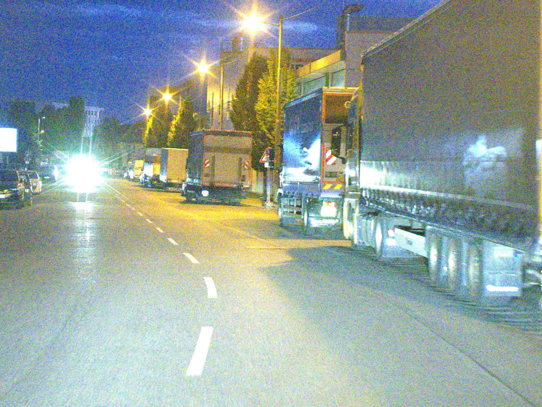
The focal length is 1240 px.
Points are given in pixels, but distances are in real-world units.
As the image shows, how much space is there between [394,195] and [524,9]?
9.43 metres

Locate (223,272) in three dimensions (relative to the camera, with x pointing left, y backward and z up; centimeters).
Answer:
(73, -1924, -106)

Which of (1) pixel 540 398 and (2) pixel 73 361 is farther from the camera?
(2) pixel 73 361

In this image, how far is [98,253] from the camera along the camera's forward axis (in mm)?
23285

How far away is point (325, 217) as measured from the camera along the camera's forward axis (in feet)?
111

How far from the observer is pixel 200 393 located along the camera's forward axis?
8917 mm

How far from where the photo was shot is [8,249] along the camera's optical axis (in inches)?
960

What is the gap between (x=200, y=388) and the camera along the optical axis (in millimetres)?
8984

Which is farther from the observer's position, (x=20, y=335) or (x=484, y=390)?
(x=20, y=335)

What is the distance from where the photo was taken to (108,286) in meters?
16.7

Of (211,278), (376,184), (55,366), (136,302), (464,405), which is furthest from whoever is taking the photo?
(376,184)

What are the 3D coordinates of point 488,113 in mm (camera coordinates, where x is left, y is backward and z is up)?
(-2609, -14936, 1068)

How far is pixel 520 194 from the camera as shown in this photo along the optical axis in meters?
13.3

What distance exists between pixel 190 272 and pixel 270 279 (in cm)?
146

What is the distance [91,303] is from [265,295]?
240cm

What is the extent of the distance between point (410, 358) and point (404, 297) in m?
5.31

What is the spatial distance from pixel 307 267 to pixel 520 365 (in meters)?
10.4

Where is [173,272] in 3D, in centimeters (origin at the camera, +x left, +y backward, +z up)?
(149, -1899, -105)

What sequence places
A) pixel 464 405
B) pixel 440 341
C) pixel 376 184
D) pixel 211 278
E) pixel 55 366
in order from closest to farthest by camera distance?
1. pixel 464 405
2. pixel 55 366
3. pixel 440 341
4. pixel 211 278
5. pixel 376 184

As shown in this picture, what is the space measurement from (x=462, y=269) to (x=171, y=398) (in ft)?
28.9

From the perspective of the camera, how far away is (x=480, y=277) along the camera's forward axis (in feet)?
50.7

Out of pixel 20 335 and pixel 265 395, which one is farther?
pixel 20 335

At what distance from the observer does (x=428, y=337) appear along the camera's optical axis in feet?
39.4
